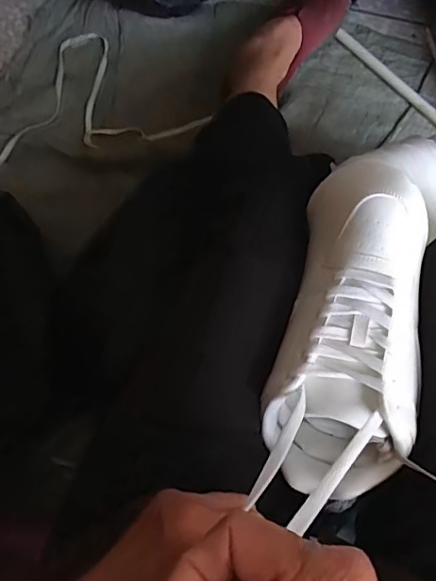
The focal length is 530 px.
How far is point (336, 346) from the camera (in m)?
0.35
